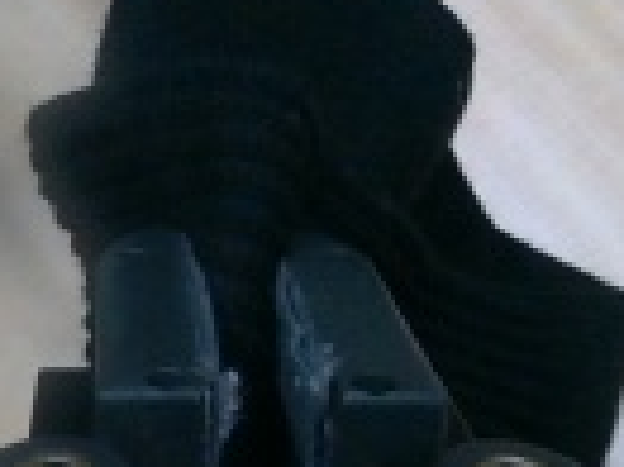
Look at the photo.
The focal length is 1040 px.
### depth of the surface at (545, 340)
10.4 cm

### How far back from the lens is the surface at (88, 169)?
11.2 cm

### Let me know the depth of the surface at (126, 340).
8.1 cm

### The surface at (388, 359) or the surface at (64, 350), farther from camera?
The surface at (64, 350)

